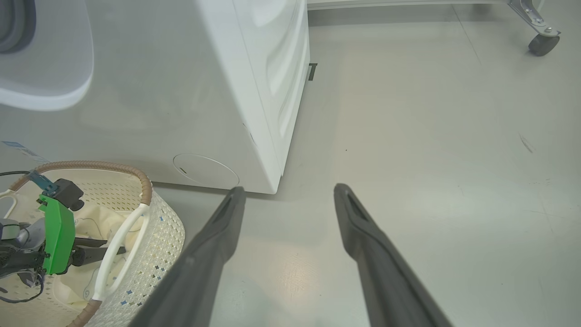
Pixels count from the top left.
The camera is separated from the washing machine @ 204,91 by 206 millimeters.
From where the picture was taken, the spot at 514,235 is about 329 millimeters away.
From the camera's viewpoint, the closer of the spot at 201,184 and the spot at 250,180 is the spot at 250,180.
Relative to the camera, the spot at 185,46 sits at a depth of 170 millimeters.
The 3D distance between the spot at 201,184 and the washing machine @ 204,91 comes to 236 millimeters.
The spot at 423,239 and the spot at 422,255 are 24 millimeters apart.
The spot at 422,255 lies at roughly 333 millimeters from the camera.
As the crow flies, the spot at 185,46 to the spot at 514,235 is 490 millimeters.
